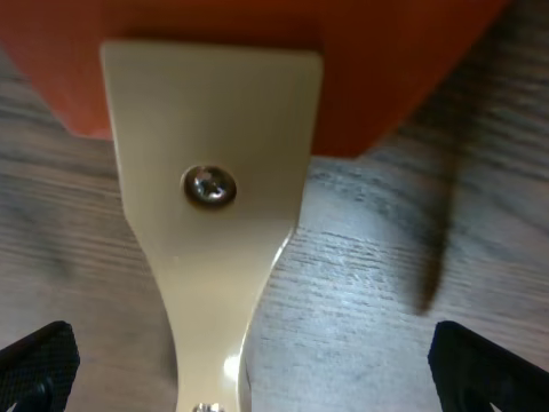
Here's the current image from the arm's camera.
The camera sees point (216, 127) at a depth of 6.0 cm.
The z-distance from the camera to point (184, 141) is 6.1 cm.
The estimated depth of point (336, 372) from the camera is 12.1 cm.
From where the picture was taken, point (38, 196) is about 8.8 cm away.
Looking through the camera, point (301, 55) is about 5.4 cm away.
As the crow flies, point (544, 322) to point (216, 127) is 10.7 cm.
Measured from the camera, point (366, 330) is 11.1 cm away.
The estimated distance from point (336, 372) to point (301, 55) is 10.3 cm.
